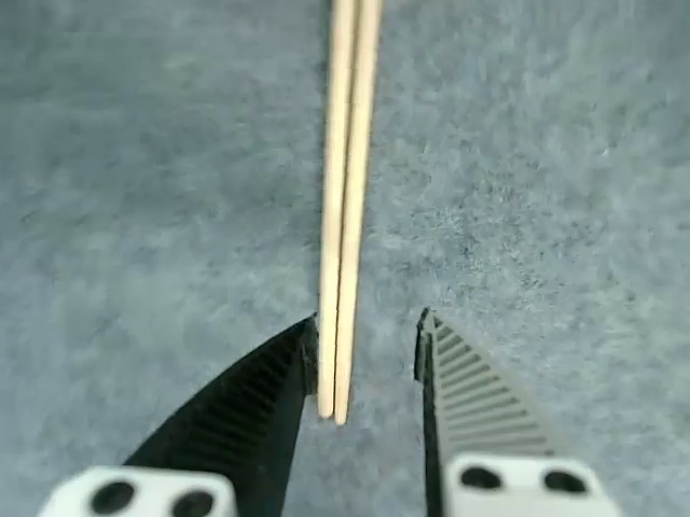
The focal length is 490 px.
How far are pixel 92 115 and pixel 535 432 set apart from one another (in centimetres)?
14.9

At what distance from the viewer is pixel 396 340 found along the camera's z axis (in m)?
0.170

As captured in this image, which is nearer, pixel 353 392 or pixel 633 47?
pixel 633 47

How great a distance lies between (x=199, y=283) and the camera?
0.167 metres

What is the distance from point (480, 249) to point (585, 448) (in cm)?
8.9

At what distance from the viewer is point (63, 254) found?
16.7 centimetres

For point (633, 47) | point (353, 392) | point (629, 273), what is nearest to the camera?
point (633, 47)

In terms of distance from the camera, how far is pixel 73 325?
17.5 centimetres

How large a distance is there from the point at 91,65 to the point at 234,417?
0.384 feet

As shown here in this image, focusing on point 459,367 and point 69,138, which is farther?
point 69,138

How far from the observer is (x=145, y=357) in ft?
0.583

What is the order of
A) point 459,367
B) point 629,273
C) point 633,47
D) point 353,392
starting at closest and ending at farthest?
point 459,367 → point 633,47 → point 629,273 → point 353,392

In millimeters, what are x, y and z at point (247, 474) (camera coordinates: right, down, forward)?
(-16, 36, 82)

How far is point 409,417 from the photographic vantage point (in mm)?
180

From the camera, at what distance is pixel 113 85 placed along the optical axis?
0.148 meters

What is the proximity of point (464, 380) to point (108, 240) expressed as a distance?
0.126m

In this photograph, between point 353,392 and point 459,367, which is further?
point 353,392

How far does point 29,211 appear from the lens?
16.2 cm

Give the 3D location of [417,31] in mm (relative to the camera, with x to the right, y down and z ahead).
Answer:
(21, -64, 139)

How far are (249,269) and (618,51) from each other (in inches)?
5.05

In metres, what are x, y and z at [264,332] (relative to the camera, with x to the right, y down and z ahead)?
(-0.028, 0.026, 0.172)

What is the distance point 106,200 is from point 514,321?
14.1cm

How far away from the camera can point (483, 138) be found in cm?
14.6
